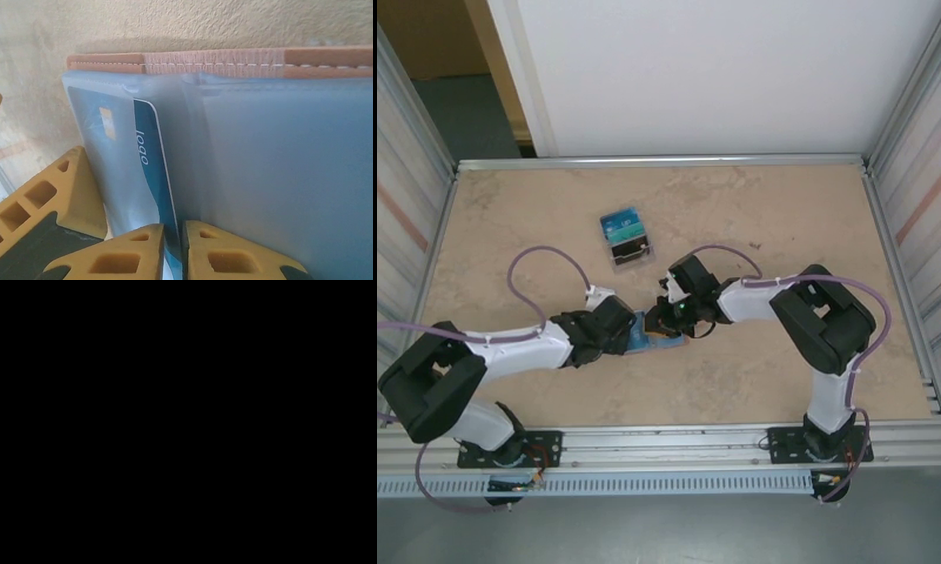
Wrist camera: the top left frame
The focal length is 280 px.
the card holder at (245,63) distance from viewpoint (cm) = 6.4
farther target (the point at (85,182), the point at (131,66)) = point at (85,182)
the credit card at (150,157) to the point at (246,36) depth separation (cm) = 2.6
